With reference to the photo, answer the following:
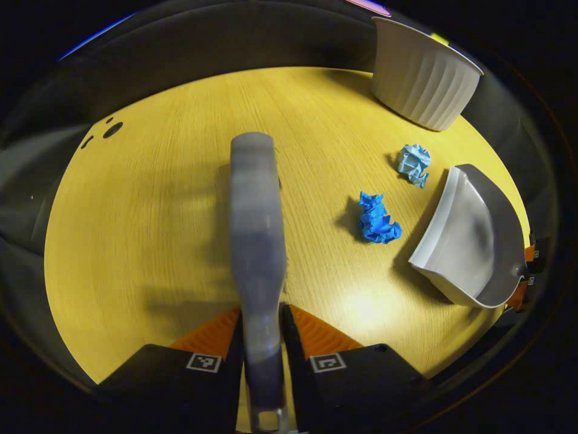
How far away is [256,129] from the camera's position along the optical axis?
207 millimetres

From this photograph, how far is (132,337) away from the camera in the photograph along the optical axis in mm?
105

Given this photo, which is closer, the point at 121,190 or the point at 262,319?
the point at 262,319

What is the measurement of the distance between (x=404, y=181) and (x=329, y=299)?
0.170 m

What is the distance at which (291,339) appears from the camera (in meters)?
0.085

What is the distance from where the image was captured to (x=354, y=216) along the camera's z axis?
0.172m

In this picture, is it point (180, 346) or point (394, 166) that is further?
point (394, 166)

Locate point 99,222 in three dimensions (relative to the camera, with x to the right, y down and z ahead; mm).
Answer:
(-223, 5, 145)

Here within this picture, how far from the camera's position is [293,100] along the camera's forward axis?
23.8 cm

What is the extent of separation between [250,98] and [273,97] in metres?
0.035

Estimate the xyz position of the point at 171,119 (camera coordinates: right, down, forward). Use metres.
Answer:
(-0.167, -0.167, 0.212)

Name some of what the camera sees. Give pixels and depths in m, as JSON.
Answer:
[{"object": "blurred broom", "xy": [254, 229], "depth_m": 0.107}]

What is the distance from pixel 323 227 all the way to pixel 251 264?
8.5 cm

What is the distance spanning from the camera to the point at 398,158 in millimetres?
207

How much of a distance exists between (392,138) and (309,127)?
120 mm

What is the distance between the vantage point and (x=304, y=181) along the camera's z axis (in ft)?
0.598

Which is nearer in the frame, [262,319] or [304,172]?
[262,319]

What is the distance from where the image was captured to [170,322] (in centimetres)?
12.0
